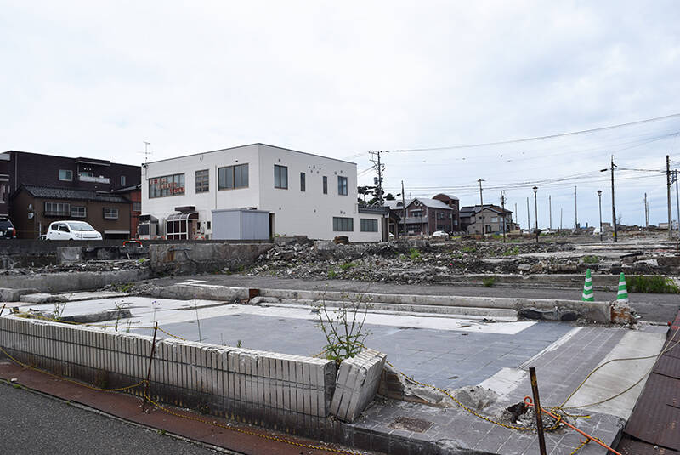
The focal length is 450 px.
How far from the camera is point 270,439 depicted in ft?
11.8

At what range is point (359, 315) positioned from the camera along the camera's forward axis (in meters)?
9.31

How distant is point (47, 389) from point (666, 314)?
9.97 m

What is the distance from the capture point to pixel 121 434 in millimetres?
3793

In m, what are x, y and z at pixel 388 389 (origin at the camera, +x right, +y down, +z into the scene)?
(0.44, 1.46, 4.00)

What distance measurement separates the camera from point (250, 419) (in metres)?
3.87

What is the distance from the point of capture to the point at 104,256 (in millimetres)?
21344

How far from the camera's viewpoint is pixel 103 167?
5231 cm

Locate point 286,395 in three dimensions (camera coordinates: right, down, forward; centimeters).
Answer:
(-44, 140, 371)

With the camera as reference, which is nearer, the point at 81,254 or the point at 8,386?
the point at 8,386

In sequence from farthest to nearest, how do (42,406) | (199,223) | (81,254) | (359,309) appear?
1. (199,223)
2. (81,254)
3. (359,309)
4. (42,406)

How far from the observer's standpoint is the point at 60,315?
8547 millimetres

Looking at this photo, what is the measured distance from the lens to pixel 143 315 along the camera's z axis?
9.65 metres

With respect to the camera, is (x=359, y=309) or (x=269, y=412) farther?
(x=359, y=309)

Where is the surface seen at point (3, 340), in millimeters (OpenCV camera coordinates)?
(-4774, 1606, 6324)

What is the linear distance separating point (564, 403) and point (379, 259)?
56.6 feet

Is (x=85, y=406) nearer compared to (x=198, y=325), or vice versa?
(x=85, y=406)

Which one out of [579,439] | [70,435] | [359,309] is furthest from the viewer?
[359,309]

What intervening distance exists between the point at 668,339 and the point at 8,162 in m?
56.3

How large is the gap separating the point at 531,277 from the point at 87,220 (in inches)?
1691

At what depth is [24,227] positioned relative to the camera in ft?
137

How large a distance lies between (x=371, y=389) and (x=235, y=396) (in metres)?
1.22

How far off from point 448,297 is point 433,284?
443 centimetres
